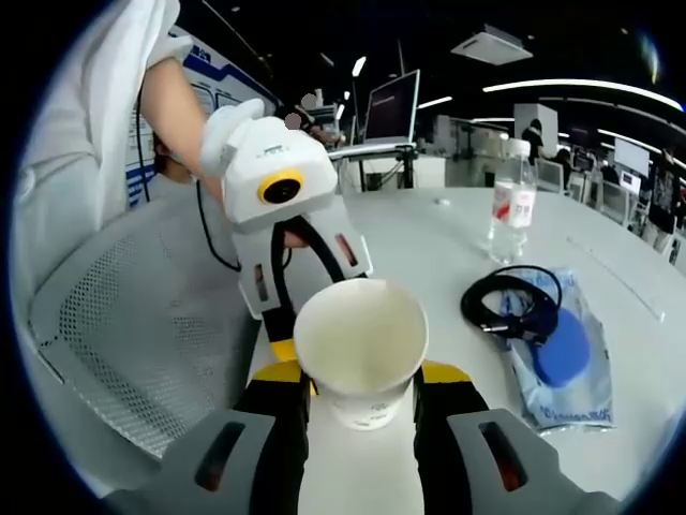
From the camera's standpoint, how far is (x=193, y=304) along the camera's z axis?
195 millimetres

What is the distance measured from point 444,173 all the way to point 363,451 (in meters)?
2.26

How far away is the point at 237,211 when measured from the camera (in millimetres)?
123

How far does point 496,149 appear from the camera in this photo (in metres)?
3.63

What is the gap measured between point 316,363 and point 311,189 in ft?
0.32

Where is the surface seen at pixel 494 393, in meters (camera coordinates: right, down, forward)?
(0.105, 0.101, 0.129)

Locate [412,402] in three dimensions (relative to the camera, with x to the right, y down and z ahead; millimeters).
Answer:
(39, 101, 138)

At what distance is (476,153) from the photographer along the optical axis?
3888 mm

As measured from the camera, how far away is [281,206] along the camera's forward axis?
0.441 feet

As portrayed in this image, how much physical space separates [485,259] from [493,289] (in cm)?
8.2

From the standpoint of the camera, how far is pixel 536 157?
2135 mm

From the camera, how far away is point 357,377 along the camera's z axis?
81 millimetres

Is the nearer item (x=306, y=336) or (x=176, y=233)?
(x=306, y=336)

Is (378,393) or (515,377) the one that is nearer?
(378,393)

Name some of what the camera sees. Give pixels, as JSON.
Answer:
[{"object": "mesh chair", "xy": [118, 354]}]

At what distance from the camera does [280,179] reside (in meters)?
0.11

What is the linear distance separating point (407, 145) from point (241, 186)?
0.57 meters
